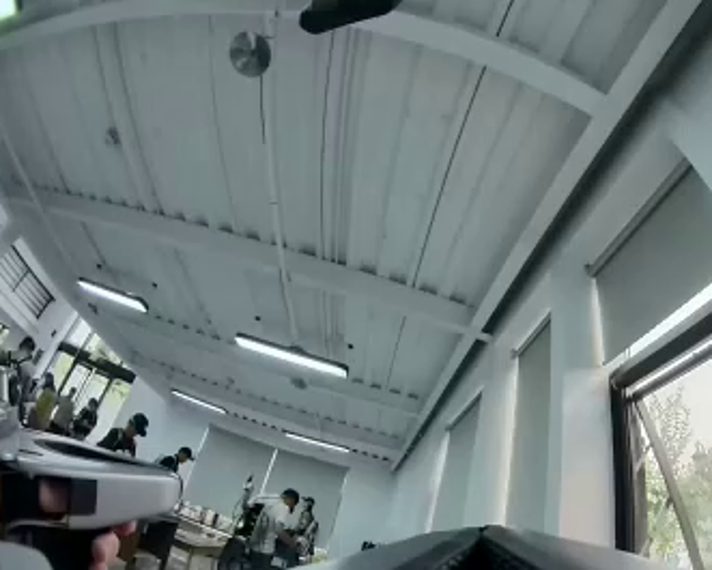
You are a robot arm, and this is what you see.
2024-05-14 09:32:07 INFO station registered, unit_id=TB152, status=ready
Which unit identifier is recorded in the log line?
The recorded unit identifier is TB152.
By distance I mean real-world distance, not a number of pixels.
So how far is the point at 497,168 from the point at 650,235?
~0.85 meters.
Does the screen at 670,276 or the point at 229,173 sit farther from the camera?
The point at 229,173.
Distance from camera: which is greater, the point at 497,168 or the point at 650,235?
The point at 497,168.
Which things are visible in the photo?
People, ceiling lights, windows, blinds, beams, tables
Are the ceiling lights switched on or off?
Switched on
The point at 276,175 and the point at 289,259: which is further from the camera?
The point at 289,259.
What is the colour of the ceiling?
Pale grey or white
